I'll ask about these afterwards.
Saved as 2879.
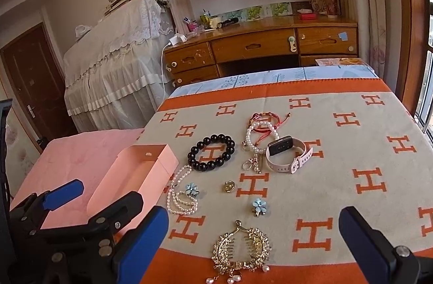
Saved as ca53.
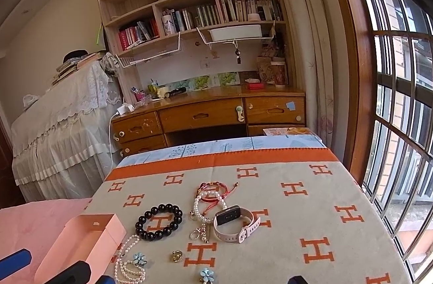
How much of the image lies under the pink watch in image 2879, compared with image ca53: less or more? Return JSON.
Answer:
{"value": "more"}
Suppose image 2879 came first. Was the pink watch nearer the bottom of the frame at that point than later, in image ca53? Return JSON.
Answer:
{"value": "no"}
